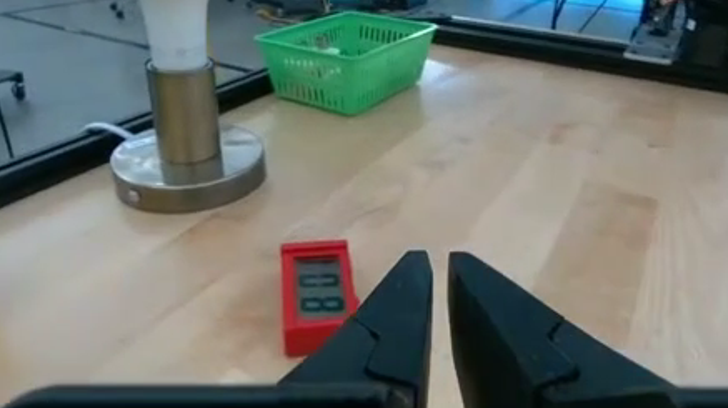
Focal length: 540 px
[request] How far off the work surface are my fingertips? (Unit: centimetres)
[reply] 10.9cm
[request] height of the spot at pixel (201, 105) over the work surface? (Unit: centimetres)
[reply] 5.4cm
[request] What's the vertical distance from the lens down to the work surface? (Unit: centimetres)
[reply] 17.8cm
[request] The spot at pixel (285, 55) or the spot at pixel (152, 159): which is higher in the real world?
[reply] the spot at pixel (285, 55)
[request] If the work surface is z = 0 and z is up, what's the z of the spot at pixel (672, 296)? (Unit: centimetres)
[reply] 0.0cm
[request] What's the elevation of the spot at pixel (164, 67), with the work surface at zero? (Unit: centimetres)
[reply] 7.7cm
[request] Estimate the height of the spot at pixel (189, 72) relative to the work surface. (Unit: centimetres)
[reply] 7.5cm
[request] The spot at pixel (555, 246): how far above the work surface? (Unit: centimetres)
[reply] 0.0cm
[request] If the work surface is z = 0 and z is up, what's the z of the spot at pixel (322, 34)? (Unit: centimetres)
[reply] 3.7cm
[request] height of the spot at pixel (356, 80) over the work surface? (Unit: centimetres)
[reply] 3.1cm
